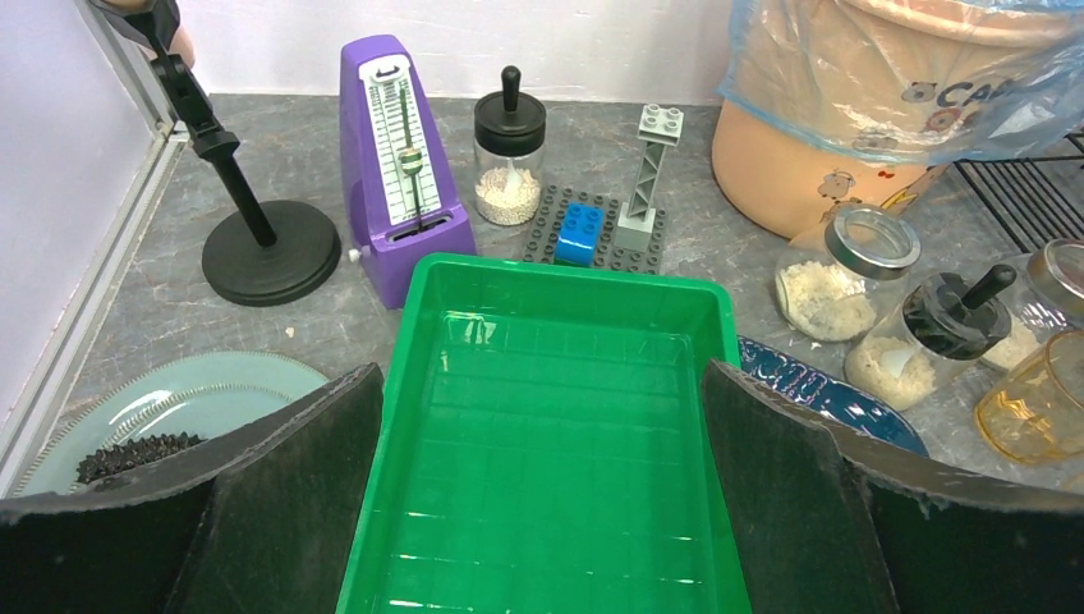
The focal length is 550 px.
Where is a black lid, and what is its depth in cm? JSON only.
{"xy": [509, 111], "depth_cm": 46.5}
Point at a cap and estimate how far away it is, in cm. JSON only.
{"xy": [871, 242], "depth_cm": 42.1}
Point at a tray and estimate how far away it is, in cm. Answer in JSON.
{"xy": [543, 508], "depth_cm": 38.4}
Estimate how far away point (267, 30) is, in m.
0.58
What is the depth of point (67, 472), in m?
0.36
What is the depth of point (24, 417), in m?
0.41
